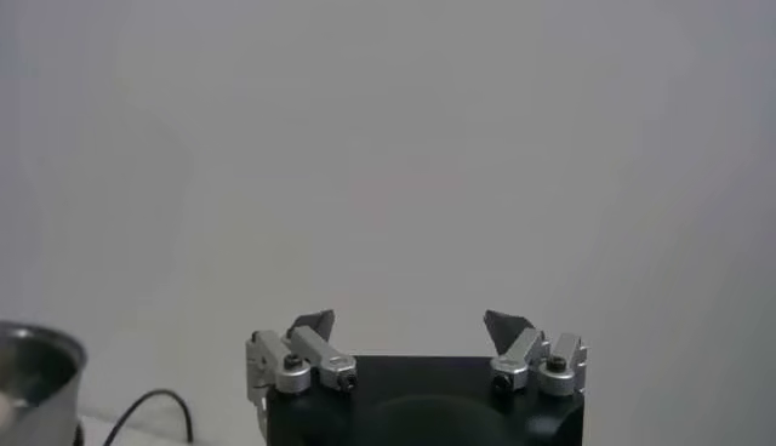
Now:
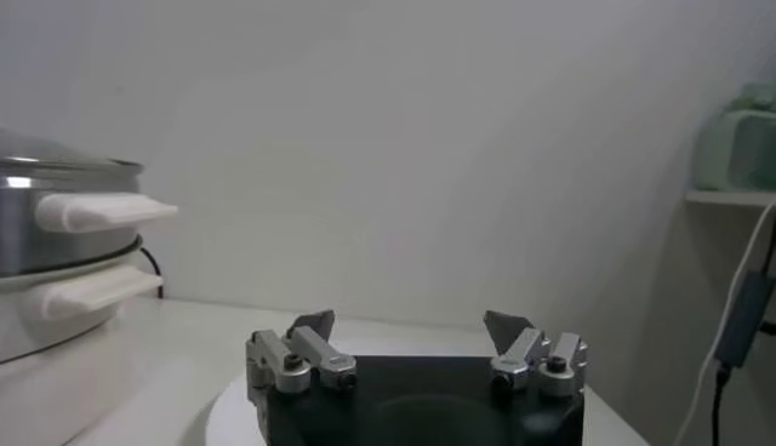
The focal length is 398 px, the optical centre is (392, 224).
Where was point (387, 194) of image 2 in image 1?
[450, 349]
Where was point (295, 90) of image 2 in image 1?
[333, 210]
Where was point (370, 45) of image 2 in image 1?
[425, 150]
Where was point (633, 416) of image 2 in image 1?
out of view
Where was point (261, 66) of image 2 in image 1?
[295, 182]
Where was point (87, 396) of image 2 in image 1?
out of view
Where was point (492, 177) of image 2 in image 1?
[612, 335]
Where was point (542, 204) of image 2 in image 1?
[706, 383]
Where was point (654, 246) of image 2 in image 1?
out of view
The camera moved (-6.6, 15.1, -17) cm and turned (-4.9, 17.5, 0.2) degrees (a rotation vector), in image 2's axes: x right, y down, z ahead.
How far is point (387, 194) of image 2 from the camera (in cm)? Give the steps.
Match in image 1: (450, 349)
Lens distortion: small
Corrected for the turn = (450, 349) rotated by (4.9, -17.5, -0.2) degrees = (328, 313)
Disparity in y = 313 − 194 = 119 px
Pixels from centre = 313 − 224 = 89 px
Depth = (focal length × move down − pixels from centre × move ahead) ÷ disparity = (398 × 15.1 − 89 × (-17)) ÷ 119 = (6009.8 − (-1513)) ÷ 119 = 7522.8 ÷ 119 = 63.2 cm
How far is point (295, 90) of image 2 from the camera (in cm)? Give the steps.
Match in image 1: (333, 210)
Lens distortion: small
Corrected for the turn = (333, 210) rotated by (4.9, -17.5, -0.2) degrees = (197, 173)
Disparity in x = 197 − 295 = -98 px
Pixels from centre = 197 − 392 = -195 px
Depth = (focal length × move right − pixels from centre × move ahead) ÷ disparity = (398 × (-6.6) − (-195) × (-17)) ÷ (-98) = (-2626.8 − 3315) ÷ (-98) = -5941.8 ÷ (-98) = 60.6 cm
